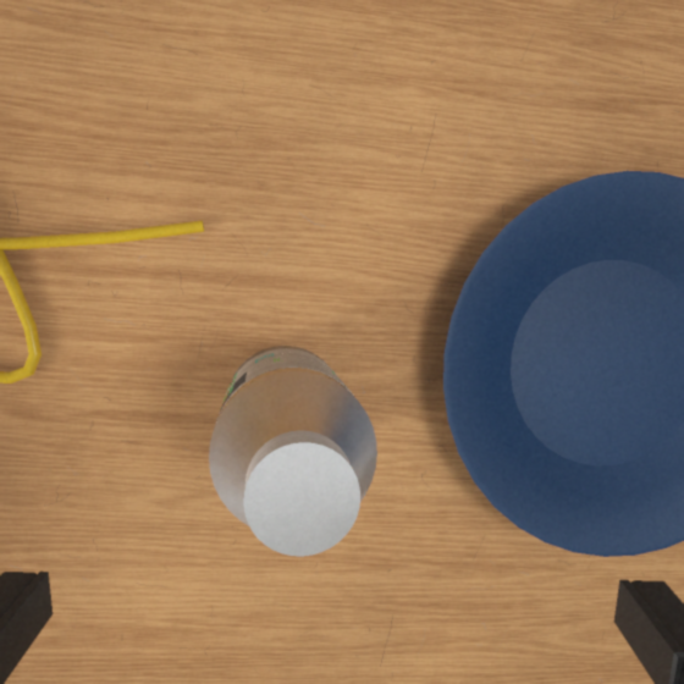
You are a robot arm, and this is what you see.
(1) Compared with the jaws, is the plate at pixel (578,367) on the left or the right?
Solution: right
(2) Compared with the jaws, is the bottle on the left or the right?
Solution: left
(3) Compared with the jaws, is the spot at pixel (143,323) on the left or the right?
Solution: left
(4) Compared with the jaws, is the spot at pixel (501,387) on the left or the right?
Solution: right
(5) Compared with the jaws, is the spot at pixel (665,520) on the left or the right?
Solution: right
(6) distance camera the spot at pixel (143,323)
In mm, please. Just the number.
Solution: 270
